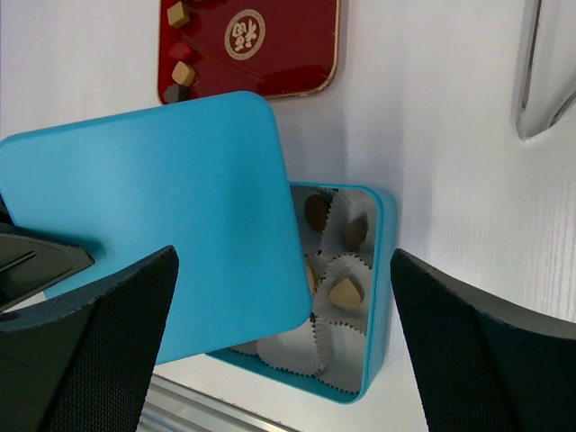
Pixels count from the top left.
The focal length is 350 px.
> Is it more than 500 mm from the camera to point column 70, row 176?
No
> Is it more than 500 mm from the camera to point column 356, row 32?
No
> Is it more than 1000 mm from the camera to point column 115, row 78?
No
